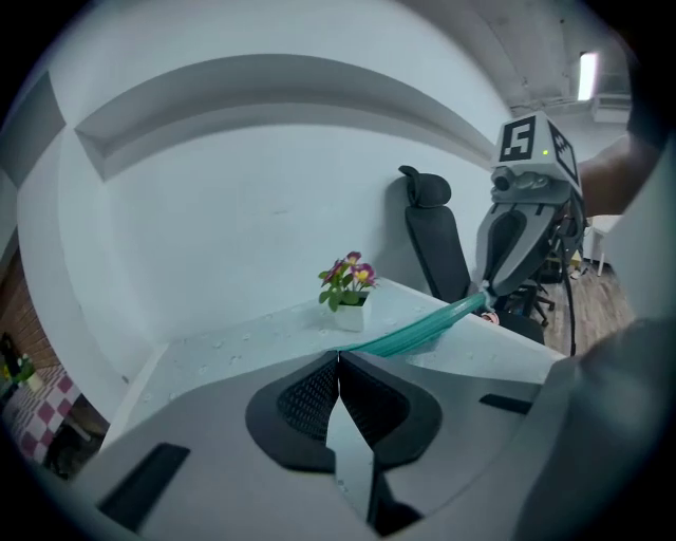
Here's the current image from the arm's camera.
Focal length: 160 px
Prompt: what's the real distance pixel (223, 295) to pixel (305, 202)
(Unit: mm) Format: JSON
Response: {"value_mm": 390}

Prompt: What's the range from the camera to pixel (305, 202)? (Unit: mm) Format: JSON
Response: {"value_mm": 480}

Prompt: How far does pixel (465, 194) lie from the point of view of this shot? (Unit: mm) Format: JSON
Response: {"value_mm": 883}

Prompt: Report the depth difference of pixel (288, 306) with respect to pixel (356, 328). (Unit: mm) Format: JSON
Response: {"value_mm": 207}

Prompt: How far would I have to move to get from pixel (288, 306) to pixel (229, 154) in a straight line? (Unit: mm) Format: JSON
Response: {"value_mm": 516}

